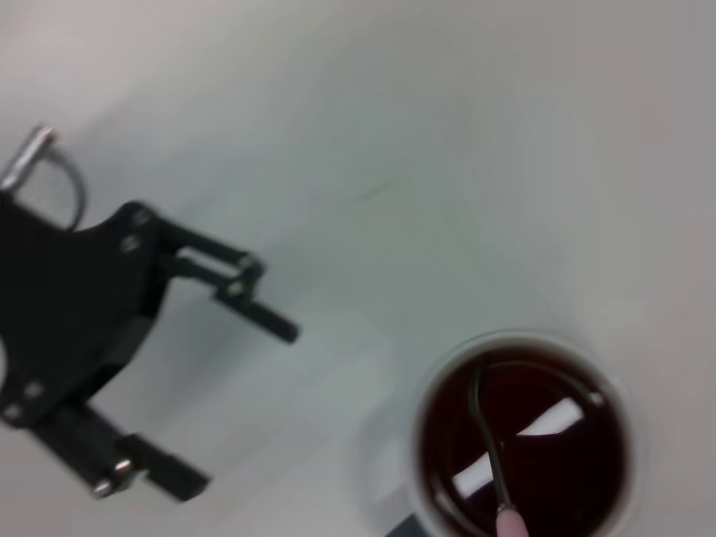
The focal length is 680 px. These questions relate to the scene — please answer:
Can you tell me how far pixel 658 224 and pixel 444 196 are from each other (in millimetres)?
102

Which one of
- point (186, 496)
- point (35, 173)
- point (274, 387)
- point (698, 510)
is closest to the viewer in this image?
point (186, 496)

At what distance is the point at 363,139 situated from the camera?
1.194ft

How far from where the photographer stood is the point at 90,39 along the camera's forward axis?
1.374 ft

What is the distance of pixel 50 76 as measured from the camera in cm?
41.8

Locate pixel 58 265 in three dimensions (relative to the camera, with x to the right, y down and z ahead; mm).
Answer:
(-112, -2, 250)

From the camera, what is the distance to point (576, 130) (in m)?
0.341

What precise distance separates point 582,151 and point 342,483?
0.653 ft

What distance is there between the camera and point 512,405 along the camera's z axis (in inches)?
11.27

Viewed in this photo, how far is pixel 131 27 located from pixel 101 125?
0.065 m

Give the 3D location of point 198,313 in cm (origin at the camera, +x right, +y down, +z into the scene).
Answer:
(-8.8, 2.3, 35.8)

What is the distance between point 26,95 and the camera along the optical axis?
41.8 cm

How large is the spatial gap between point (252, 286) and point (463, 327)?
121 mm

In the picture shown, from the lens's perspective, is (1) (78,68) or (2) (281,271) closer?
(2) (281,271)

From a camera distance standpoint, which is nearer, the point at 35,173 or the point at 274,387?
the point at 274,387

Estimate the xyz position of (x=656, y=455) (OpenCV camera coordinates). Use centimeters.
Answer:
(12.6, 8.1, 29.7)

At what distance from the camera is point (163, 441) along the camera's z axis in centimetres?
34.4

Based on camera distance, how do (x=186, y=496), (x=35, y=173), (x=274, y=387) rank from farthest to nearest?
(x=35, y=173) → (x=274, y=387) → (x=186, y=496)

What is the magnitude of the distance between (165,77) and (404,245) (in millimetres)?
179

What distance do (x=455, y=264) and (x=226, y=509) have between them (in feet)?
0.534

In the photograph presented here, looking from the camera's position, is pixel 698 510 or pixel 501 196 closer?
pixel 698 510

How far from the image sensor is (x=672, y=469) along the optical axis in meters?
0.294

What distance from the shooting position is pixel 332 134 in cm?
36.8
